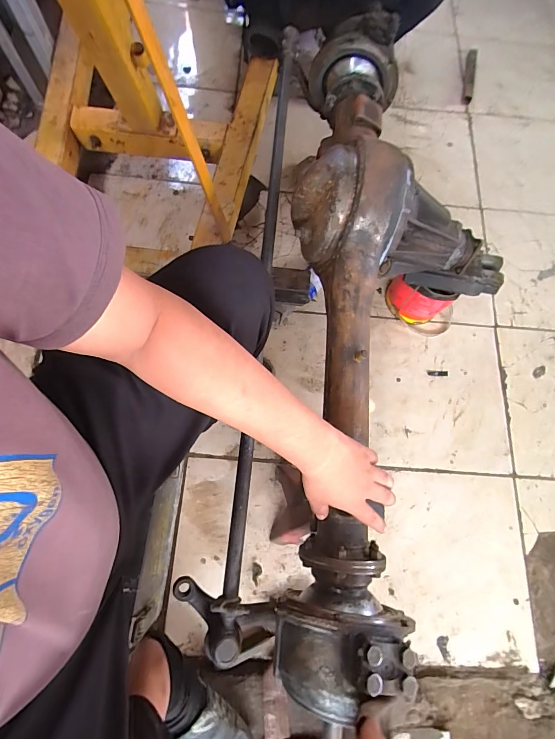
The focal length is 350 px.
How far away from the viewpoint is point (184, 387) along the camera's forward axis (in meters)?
0.347

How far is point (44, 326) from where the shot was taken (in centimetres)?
22.2

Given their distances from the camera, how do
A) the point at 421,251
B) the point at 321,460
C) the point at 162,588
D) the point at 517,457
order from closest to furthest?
the point at 321,460
the point at 421,251
the point at 162,588
the point at 517,457

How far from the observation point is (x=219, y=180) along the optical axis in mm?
834

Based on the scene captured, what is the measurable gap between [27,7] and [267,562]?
4.329ft

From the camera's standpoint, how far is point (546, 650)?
28.30 inches

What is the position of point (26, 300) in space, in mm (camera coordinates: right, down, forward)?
(-138, -38, 191)

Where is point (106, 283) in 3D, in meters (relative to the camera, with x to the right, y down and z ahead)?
(-0.117, -0.059, 0.238)

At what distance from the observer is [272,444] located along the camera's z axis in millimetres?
376

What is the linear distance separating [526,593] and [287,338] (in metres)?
0.775

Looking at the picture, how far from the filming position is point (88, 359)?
0.360 m

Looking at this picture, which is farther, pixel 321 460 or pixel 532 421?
pixel 532 421

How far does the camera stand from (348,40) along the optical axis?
2.028ft

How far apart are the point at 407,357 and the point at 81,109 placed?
1001 mm

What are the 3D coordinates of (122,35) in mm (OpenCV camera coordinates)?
(-265, -574, 595)

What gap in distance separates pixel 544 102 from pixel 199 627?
5.241ft

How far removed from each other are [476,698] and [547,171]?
50.18 inches

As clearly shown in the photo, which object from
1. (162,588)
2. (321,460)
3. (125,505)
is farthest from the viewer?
(162,588)

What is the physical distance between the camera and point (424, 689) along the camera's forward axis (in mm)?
695

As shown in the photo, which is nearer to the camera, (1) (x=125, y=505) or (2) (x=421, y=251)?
(1) (x=125, y=505)

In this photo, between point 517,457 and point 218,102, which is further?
point 218,102

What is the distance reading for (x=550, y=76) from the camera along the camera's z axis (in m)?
0.974

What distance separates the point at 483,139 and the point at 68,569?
1.337m
